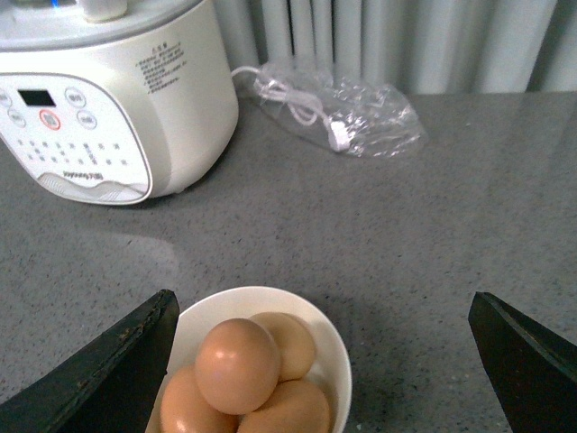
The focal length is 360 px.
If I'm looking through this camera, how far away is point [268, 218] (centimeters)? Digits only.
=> 35.5
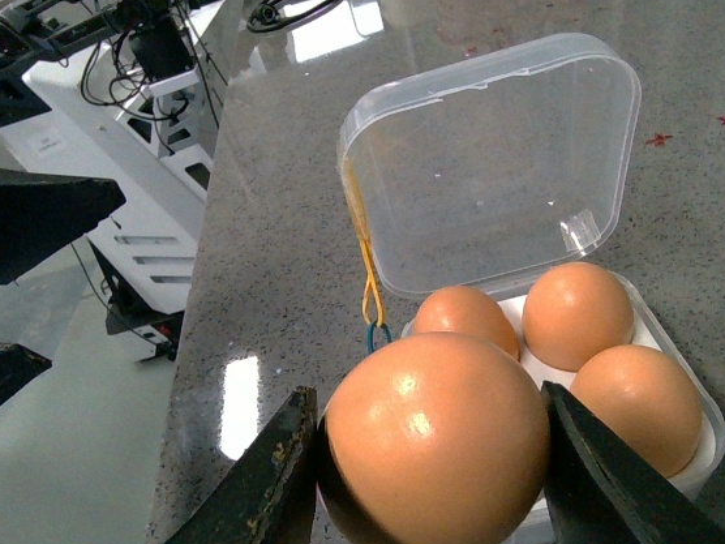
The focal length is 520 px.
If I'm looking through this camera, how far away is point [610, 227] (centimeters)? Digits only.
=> 21.7
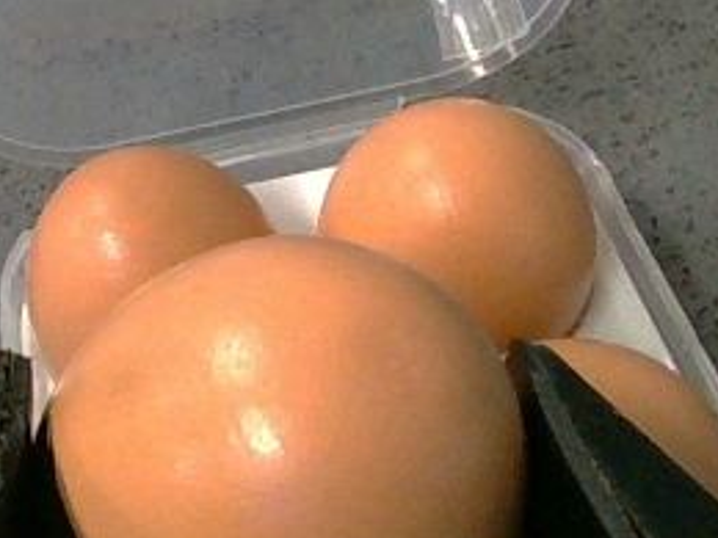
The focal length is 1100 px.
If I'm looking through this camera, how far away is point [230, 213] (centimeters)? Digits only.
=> 16.2
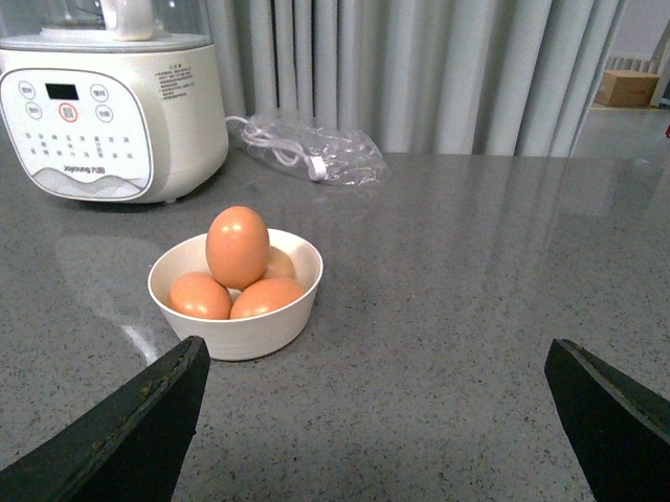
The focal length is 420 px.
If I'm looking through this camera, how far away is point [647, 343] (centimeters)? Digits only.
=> 30.0
